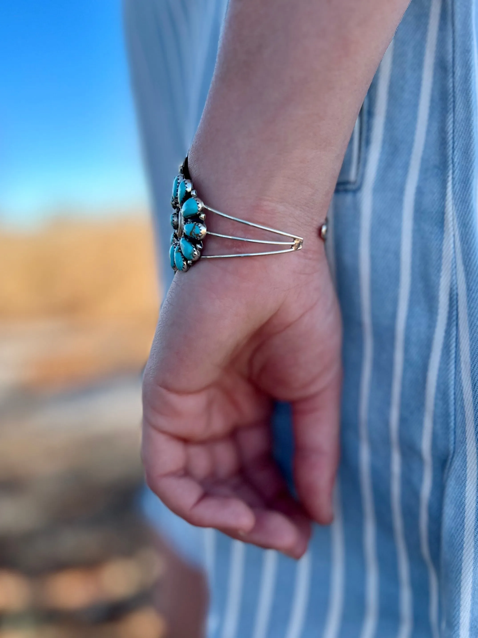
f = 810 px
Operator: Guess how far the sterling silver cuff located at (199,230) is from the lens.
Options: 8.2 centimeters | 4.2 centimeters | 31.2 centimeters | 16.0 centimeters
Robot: 31.2 centimeters
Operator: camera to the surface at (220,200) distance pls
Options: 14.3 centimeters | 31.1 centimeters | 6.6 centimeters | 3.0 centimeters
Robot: 31.1 centimeters
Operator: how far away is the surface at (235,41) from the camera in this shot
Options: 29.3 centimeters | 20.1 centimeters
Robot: 29.3 centimeters
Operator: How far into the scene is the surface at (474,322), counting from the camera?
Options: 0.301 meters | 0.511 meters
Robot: 0.301 meters
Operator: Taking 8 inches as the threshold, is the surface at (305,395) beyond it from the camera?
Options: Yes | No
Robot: Yes
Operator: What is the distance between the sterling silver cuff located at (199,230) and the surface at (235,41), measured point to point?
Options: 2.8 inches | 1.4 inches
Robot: 2.8 inches
